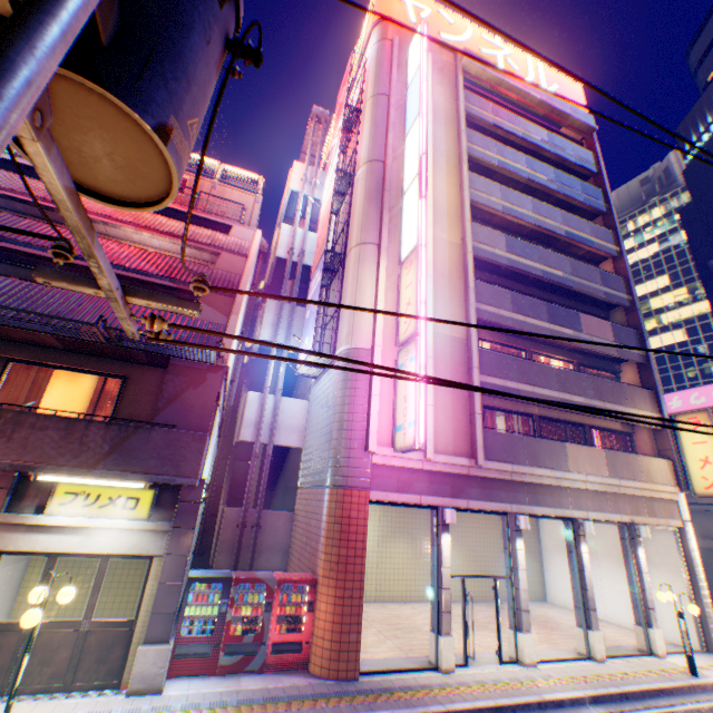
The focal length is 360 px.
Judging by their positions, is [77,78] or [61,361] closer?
[77,78]

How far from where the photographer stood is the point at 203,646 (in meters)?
8.68

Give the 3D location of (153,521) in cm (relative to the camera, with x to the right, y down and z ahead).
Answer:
(-488, 397, 855)

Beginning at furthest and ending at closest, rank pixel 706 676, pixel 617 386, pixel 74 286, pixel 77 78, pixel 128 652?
pixel 617 386 > pixel 706 676 > pixel 128 652 > pixel 74 286 > pixel 77 78

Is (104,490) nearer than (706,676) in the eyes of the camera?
Yes

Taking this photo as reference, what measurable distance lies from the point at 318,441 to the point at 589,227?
18682 millimetres

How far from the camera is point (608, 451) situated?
47.4 feet

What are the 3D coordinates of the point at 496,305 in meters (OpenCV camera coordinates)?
(5.88, -2.13, 14.98)

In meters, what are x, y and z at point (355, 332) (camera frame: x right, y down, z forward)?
(-0.02, -0.84, 12.55)

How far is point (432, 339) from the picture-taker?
44.1 feet

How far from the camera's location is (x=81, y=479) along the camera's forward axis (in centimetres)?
808

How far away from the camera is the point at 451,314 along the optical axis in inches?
558

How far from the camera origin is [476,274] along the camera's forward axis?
17172 millimetres

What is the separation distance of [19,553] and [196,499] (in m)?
3.59

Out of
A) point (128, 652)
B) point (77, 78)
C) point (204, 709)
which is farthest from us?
point (128, 652)

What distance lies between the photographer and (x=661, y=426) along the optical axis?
12.0 ft

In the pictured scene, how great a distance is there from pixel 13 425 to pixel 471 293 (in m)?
14.4

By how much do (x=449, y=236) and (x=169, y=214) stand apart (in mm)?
13773

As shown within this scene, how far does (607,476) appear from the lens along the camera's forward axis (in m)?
14.0

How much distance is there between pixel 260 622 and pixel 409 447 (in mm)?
6141

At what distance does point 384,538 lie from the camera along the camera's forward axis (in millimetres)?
17734

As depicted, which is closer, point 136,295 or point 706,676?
point 136,295

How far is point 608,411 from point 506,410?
1207cm
